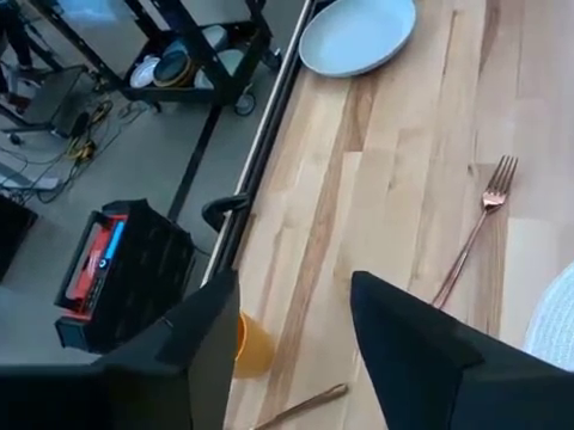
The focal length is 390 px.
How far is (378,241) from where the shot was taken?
0.50 metres

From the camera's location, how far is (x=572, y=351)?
37.5 cm

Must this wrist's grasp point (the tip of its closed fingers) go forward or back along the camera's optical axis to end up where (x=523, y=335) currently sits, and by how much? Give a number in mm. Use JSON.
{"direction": "forward", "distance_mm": 286}

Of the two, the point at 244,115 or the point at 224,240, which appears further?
the point at 244,115

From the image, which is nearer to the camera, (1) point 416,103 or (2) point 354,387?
(2) point 354,387

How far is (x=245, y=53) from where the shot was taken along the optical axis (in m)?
1.79

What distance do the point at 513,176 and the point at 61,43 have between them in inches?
126.53

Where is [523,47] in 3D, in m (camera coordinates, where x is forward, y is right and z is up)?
(0.550, 0.322, 0.230)

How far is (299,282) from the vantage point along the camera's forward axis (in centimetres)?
51.3

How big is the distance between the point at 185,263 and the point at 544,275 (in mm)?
1350

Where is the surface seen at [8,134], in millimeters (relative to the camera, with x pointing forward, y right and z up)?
(2705, -2055, 597)

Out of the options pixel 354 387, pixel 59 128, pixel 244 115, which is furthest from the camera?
pixel 59 128

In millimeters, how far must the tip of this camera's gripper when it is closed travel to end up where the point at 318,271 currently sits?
405

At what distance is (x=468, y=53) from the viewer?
58.2 cm

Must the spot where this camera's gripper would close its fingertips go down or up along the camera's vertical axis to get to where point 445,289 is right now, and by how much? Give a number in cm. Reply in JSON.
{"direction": "down", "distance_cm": 6.3}

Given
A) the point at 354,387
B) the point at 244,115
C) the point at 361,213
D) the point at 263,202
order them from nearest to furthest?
the point at 354,387 → the point at 361,213 → the point at 263,202 → the point at 244,115

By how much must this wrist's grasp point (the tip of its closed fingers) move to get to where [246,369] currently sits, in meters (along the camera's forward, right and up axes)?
(0.311, -0.047, -0.150)

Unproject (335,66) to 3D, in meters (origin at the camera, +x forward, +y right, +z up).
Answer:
(0.666, 0.081, 0.253)

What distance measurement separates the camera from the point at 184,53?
1.92 metres

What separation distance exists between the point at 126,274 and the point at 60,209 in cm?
122.3

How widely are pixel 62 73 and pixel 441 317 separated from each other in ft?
10.73

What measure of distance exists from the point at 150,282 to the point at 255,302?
990 mm

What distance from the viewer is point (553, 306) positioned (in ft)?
1.30

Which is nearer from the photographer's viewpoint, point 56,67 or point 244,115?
point 244,115

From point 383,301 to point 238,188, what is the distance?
0.54m

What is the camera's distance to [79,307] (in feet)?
3.93

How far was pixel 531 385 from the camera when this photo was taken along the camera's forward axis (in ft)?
0.15
